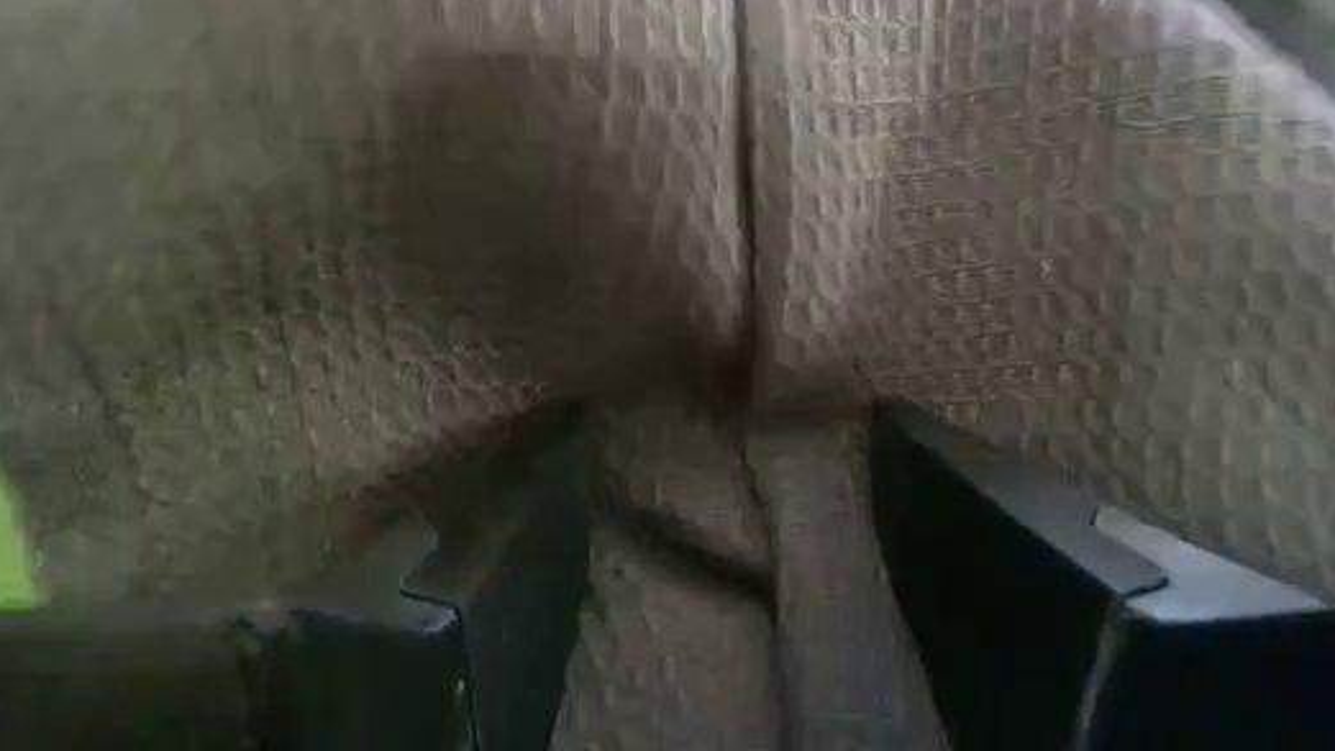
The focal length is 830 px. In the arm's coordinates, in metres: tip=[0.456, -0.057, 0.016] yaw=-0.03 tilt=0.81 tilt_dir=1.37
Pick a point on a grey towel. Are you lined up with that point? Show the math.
Grey towel: pixel (736, 378)
Going straight down, the gripper lands at: (740, 433)
Error right in the image ≈ -0.002 m
Error up in the image ≈ 0.005 m
Image right, in the arm's axes = (cos(yaw), sin(yaw)) = (cos(-0.03), sin(-0.03)) = (1.000, -0.030)
Image up, in the arm's axes = (-sin(yaw), cos(yaw)) = (0.030, 1.000)
Move = error right × image right + error up × image up = -0.002 × (1.000, -0.030) + 0.005 × (0.030, 1.000) = (-0.002, 0.005) m
New position = tip + move = (0.456, -0.057) + (-0.002, 0.005) = (0.454, -0.052) m
Distance to move = √((-0.002)² + 0.005²) = 0.005 m
Lined up (within 0.02 m)? 0.005 < 0.02, so yes
